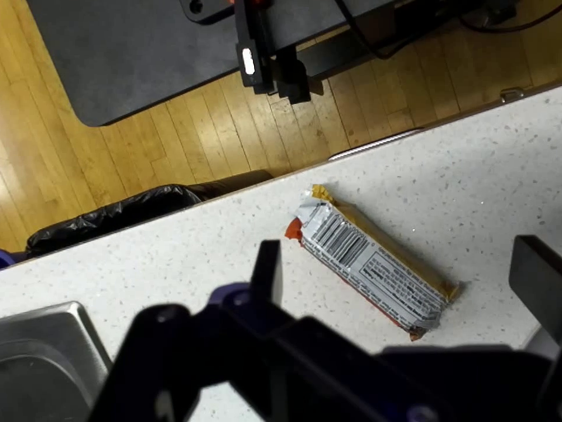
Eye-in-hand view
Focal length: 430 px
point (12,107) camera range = 56.3 inches
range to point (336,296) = 12.2 inches
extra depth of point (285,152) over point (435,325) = 35.8 inches
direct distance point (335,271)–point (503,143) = 5.3 inches
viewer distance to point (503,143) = 10.1 inches
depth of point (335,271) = 11.1 inches
